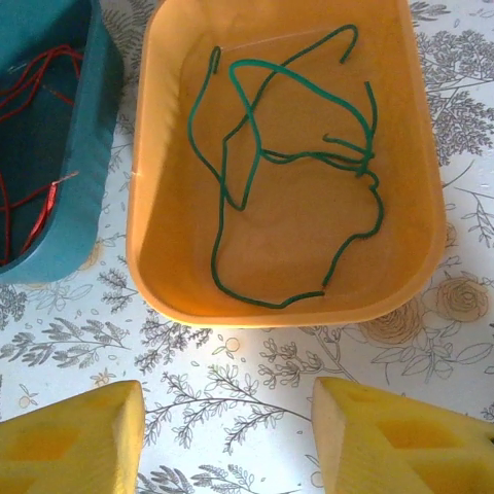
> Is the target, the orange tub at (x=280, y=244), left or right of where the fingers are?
right
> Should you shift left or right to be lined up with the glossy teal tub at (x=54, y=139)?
left
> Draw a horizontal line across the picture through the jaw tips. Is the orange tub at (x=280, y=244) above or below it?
above
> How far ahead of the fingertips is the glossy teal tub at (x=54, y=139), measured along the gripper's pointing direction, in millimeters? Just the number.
291
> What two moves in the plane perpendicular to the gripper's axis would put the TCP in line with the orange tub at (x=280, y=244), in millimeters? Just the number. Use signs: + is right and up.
(38, -39)
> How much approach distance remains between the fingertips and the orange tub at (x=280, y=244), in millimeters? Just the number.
172
